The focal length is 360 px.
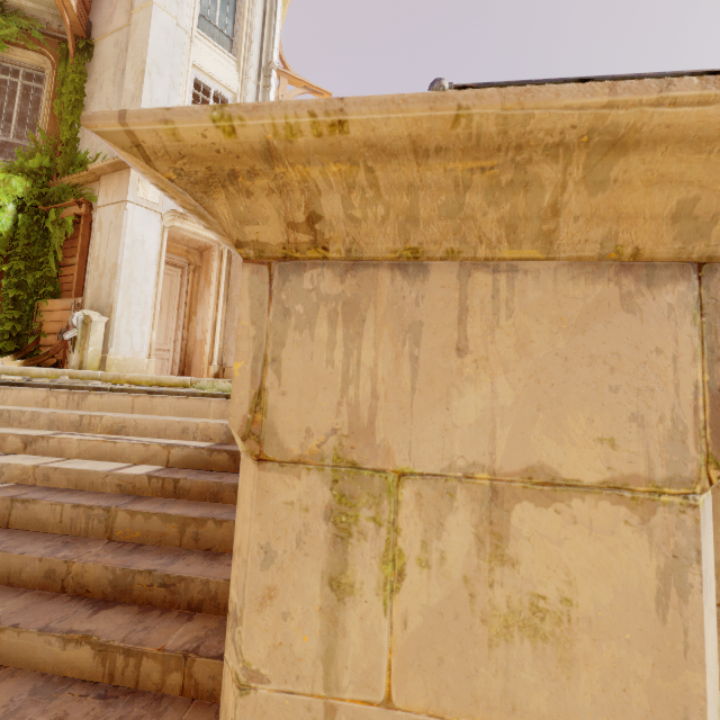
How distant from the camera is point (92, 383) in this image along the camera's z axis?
5355 millimetres

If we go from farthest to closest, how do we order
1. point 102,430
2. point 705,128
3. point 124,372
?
point 124,372 > point 102,430 > point 705,128

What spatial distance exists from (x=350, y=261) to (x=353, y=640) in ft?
2.97

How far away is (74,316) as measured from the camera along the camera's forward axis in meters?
6.96

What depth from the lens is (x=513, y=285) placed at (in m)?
0.87

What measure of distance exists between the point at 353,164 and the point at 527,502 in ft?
2.77

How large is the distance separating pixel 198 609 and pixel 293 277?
1.98 m

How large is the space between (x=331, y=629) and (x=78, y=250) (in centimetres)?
1010

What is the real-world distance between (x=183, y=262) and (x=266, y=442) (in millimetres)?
11778

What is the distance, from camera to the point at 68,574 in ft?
6.75

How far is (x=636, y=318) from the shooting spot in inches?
32.4

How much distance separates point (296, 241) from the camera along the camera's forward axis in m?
0.92

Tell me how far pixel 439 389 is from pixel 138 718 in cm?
191

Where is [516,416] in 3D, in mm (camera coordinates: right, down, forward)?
(364, 132, 835)

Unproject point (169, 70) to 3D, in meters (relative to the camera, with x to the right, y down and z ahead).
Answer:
(-4.41, -6.70, 8.32)

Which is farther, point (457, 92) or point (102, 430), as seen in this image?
point (102, 430)

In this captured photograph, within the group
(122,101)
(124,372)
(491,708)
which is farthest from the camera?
(122,101)

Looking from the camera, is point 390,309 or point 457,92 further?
point 390,309

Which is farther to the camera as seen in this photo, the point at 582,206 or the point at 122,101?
the point at 122,101

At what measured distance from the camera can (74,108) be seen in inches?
350

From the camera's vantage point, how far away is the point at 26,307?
8328mm

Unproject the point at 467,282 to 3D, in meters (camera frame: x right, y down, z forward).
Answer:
(0.26, -0.19, 0.88)

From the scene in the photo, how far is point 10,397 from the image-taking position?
12.8 ft
